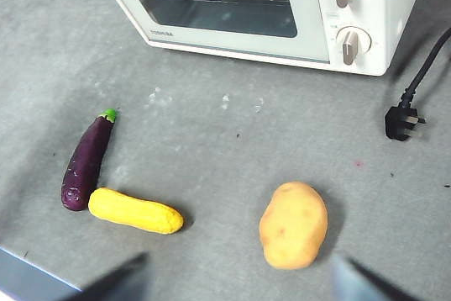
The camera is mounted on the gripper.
Quick one: is the potato under 10 cm wide? Yes.
